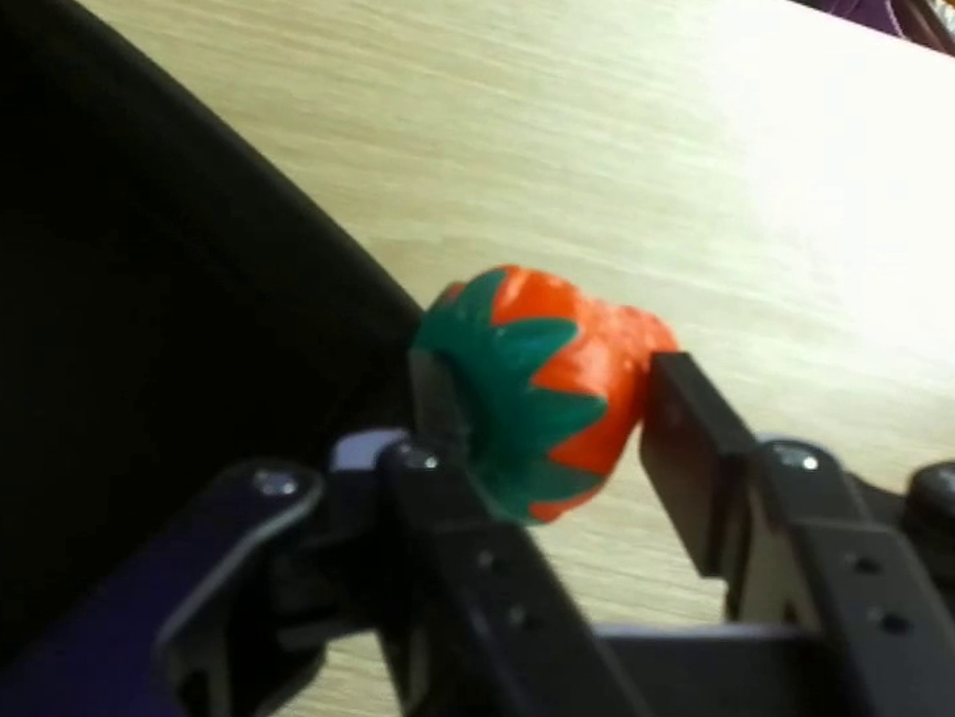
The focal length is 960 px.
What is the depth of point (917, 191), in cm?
32.1
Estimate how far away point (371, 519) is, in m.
0.121
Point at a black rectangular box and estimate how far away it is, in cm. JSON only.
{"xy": [12, 307], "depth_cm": 22.9}
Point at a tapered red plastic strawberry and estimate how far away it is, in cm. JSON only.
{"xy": [545, 391], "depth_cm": 15.4}
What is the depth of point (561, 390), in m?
0.154
